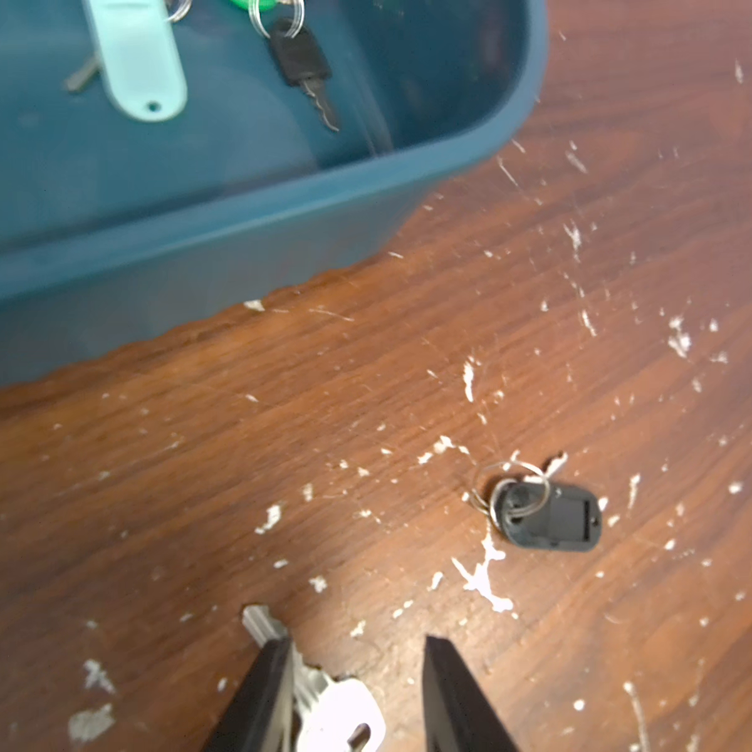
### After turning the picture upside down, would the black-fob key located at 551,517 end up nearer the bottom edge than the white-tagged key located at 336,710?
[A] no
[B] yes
[B]

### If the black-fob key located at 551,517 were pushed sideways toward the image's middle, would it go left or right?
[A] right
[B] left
[B]

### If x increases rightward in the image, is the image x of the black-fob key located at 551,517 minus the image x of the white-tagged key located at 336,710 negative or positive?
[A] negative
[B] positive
[B]

